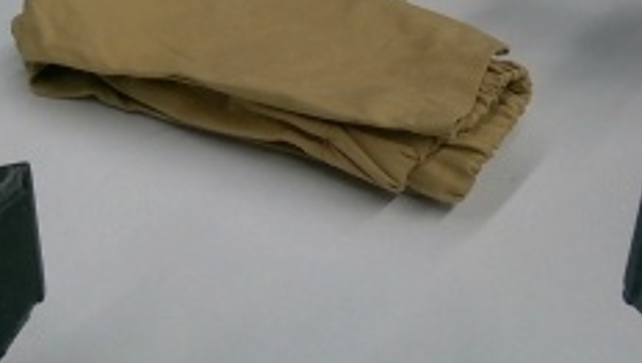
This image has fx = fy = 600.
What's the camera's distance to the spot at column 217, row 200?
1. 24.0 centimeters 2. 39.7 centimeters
1
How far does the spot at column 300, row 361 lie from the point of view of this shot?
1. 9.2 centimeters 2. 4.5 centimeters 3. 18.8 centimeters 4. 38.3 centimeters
3
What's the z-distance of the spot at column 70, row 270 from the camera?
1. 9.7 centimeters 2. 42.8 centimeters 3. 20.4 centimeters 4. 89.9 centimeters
3
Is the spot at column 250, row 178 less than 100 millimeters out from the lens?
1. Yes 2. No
2
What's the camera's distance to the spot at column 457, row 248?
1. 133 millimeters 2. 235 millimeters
2
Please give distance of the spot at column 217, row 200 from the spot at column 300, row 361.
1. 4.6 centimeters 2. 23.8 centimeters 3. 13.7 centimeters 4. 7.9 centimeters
4
